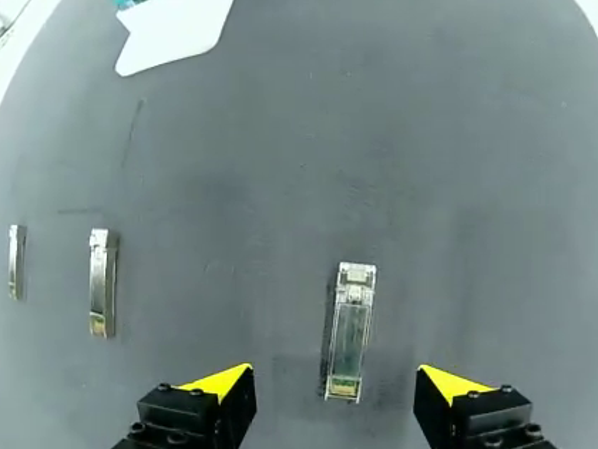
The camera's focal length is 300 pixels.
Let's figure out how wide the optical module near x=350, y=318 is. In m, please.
0.016m
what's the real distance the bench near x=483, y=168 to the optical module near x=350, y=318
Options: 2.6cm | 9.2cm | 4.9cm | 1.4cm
9.2cm
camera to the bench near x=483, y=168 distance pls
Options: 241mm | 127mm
127mm
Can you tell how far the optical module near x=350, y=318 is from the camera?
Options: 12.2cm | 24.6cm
12.2cm
